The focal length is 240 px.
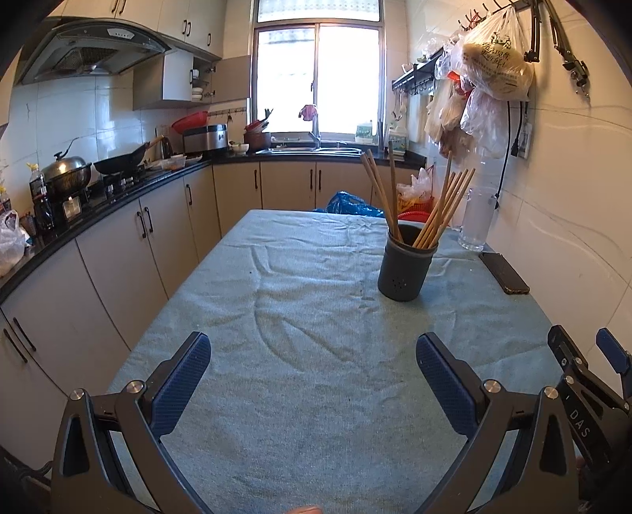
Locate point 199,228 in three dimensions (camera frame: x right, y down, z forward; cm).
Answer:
(-74.4, -22.6, 143.9)

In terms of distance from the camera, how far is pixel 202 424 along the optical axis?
0.608ft

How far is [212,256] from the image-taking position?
46.6cm

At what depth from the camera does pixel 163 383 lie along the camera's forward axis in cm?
6.7

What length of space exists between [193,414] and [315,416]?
5.00 inches

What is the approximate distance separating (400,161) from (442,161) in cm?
34.4

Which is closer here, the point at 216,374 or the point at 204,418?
the point at 204,418

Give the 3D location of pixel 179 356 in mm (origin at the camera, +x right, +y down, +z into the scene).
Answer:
(-55, 38, 83)

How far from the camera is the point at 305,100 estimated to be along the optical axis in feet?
5.750

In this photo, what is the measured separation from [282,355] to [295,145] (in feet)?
6.231

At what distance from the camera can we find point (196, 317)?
316mm

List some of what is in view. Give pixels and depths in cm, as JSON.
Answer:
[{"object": "dark grey utensil holder", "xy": [405, 269], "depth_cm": 33.7}, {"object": "blue-green tablecloth", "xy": [300, 301], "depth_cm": 36.3}]

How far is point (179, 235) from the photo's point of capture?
122.3 centimetres

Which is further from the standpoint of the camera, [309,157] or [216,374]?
[309,157]

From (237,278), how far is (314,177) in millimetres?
1236

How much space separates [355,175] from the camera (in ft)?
4.791

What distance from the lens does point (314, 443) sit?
0.596 ft

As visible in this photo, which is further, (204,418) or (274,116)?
(274,116)
